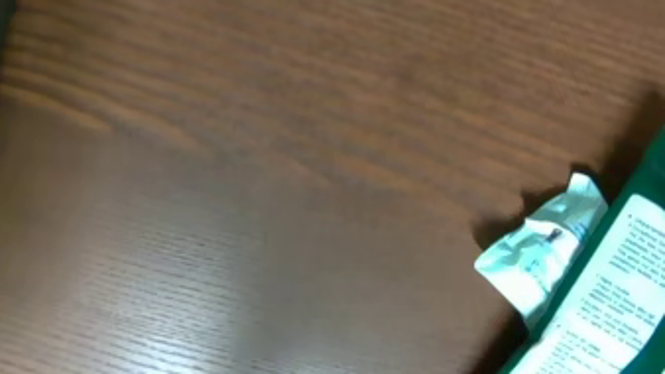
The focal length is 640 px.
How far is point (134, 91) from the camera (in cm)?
36.4
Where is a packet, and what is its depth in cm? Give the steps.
Position in the image: (524, 264)
Endpoints: (502, 294), (603, 197)
Apparent size = √((603 - 502)² + (294 - 197)²) = 140 px
Actual size ≈ 7.9 cm
Depth = focal length × actual size / apparent size = 640 × 7.9 / 140 = 36.1 cm
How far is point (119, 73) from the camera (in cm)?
36.3
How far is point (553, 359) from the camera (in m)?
0.35
